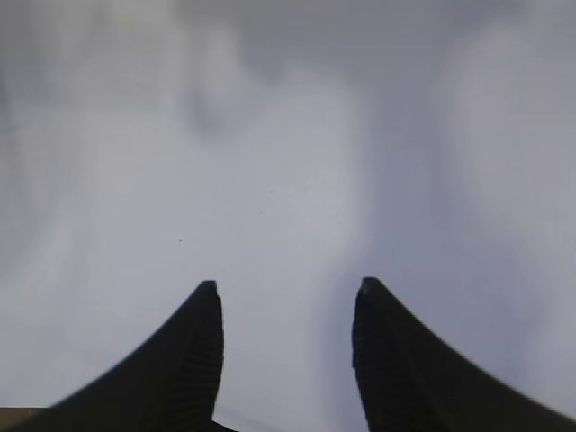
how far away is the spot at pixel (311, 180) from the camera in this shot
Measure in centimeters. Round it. It's about 26 centimeters away.
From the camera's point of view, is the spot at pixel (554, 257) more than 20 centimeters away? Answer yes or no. Yes
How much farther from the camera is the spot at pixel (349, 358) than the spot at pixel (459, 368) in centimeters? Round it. 22 centimeters, approximately.
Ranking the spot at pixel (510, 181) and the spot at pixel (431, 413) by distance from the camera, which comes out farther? Farther: the spot at pixel (510, 181)
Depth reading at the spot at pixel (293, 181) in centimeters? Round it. The camera is 26 centimeters from the spot at pixel (293, 181).
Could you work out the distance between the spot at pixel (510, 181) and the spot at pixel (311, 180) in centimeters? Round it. Around 11 centimeters.
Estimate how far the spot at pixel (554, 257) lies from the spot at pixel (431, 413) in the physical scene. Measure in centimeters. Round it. They're about 24 centimeters apart.
